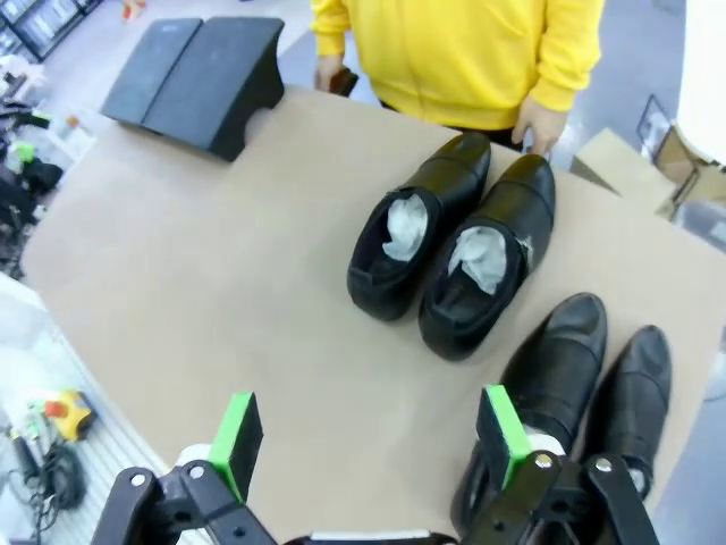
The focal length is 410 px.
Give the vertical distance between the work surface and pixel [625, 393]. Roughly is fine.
5 cm.
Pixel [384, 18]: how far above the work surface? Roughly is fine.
8 cm.
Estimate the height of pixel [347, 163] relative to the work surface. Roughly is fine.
0 cm.
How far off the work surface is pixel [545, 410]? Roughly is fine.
9 cm.
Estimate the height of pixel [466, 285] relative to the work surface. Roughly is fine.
3 cm.
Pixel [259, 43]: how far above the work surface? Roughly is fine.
11 cm.
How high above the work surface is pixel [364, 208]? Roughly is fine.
0 cm.
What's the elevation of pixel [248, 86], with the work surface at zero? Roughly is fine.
8 cm.
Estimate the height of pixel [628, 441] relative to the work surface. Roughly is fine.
9 cm.
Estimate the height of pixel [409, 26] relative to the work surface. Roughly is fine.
8 cm.
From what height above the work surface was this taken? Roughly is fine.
44 cm.
